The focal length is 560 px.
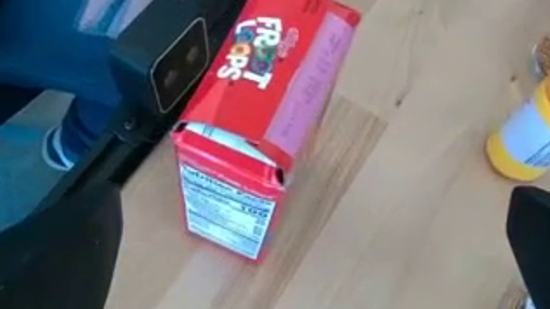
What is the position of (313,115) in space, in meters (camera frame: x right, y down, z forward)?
(0.012, -0.013, 0.183)

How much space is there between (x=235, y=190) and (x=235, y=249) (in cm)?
9.0

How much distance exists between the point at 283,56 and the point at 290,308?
0.463 feet

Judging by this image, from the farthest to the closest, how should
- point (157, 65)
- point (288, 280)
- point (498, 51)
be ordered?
point (498, 51), point (288, 280), point (157, 65)

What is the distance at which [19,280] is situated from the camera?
2.82 inches

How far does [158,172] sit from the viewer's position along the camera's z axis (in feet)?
0.978

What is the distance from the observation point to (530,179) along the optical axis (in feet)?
1.012

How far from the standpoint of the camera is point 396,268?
0.948ft

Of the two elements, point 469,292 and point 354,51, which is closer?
point 469,292

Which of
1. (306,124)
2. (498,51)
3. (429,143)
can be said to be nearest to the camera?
(306,124)

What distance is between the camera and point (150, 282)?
0.903 feet

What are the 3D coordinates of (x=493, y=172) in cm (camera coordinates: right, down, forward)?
(12.1, 1.0, 31.4)

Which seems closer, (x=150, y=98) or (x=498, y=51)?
(x=150, y=98)

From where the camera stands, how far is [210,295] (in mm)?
275

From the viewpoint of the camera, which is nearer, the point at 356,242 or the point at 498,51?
the point at 356,242

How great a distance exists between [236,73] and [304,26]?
0.030m

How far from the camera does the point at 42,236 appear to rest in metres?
0.081

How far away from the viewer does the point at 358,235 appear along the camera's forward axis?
0.964ft

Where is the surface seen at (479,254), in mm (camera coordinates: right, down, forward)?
(106, 51, 295)

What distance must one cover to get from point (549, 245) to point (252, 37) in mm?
118

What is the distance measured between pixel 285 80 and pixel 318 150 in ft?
0.441

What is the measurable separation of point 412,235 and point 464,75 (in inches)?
4.25

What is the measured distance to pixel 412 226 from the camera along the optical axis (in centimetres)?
29.8
